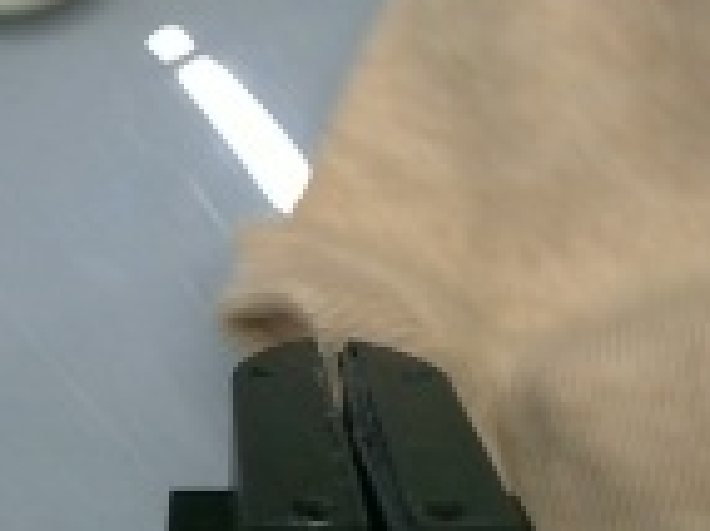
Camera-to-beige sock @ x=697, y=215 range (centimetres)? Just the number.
11.4
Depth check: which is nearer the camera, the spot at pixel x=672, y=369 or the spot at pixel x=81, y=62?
spot at pixel x=672, y=369
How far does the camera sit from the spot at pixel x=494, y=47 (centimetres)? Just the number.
12.5
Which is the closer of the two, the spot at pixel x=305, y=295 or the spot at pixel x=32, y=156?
spot at pixel x=305, y=295
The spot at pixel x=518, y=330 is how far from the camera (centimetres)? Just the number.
11.0
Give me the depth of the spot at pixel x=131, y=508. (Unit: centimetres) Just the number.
12.8
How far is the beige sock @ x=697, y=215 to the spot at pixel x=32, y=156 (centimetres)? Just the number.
9.3
